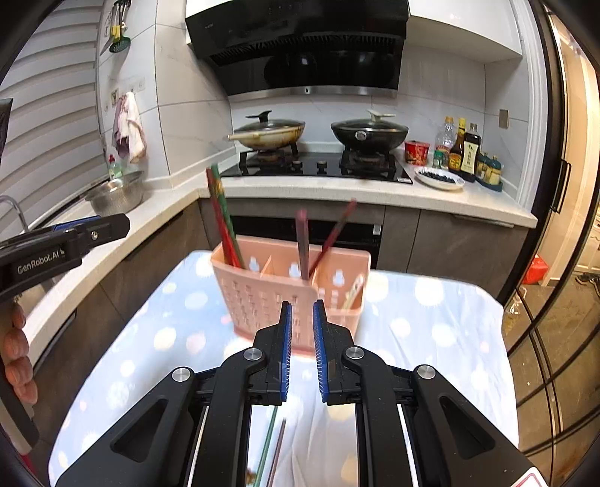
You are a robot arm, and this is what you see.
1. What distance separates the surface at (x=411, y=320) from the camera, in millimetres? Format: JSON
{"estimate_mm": 351}
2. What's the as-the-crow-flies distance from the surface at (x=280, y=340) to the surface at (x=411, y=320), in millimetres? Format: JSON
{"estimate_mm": 334}
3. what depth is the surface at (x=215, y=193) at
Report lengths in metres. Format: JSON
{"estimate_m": 0.273}
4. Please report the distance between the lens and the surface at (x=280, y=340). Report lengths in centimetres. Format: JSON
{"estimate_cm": 9.1}
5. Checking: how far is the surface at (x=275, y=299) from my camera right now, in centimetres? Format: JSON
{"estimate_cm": 25.7}
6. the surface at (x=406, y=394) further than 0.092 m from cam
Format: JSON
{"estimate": false}
